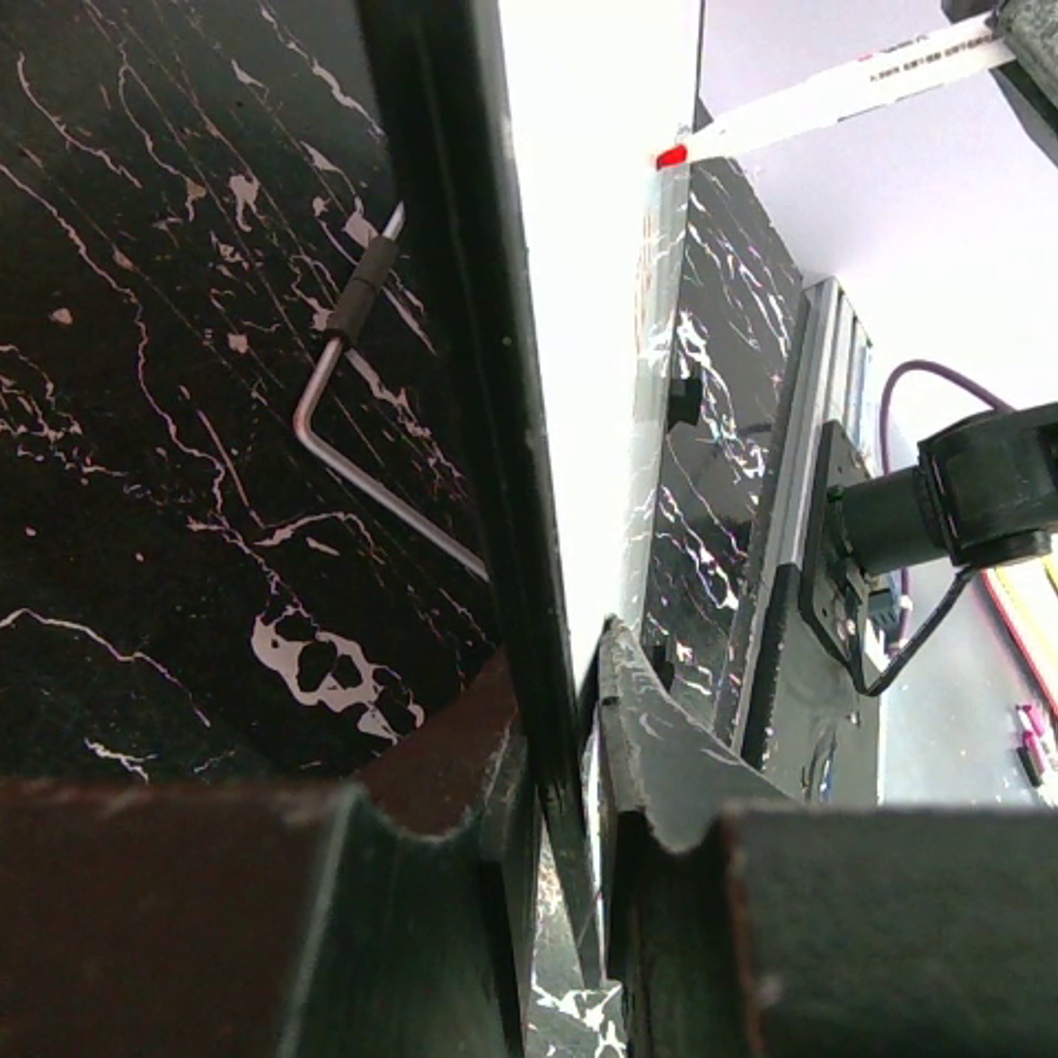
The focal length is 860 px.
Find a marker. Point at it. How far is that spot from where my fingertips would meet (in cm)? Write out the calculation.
Where the fingertips would meet: at (565, 648), depth ≈ 14.9 cm
Marker: at (962, 49), depth ≈ 16.9 cm
Forward = object depth - fingertip depth = 16.9 - 14.9 = 2.0 cm
Right of the fingertips ≈ 7.9 cm
Down from the fingertips ≈ -11.6 cm
Total distance = √(forward² + right² + down²) = √(2.0² + 7.9² + (-11.6)²) = 14.2 cm
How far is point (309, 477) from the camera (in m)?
0.263
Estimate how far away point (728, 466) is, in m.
0.496
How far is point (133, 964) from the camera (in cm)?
2.9
